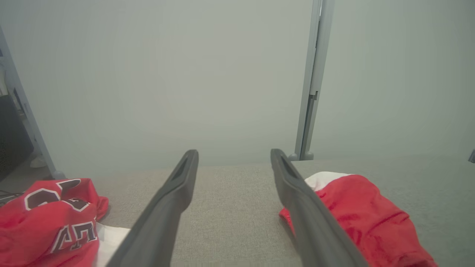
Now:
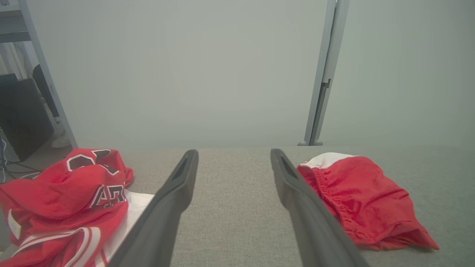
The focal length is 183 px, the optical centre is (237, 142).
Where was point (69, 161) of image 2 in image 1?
[27, 198]
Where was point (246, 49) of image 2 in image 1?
[232, 63]
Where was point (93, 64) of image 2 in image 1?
[71, 81]
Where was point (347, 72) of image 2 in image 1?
[334, 84]
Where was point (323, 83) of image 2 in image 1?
[310, 95]
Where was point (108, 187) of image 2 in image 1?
[74, 227]
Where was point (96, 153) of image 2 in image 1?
[62, 185]
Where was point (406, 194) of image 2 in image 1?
[407, 216]
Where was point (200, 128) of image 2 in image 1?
[187, 144]
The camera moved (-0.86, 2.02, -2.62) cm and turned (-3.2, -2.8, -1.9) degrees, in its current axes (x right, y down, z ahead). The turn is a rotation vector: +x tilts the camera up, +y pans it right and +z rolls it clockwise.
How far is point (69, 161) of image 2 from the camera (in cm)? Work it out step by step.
In image 1: (27, 198)
Lens distortion: too large to triangulate
Depth by eye ≈ 24.2 cm
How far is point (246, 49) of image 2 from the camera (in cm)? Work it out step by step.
In image 1: (232, 63)
Lens distortion: small
Without the rotation = (232, 63) rotated by (3.2, 2.8, 1.9) degrees = (244, 51)
Shift in x = 244 - 246 = -2 px, too small to triangulate
Depth by eye ≈ 63.9 cm
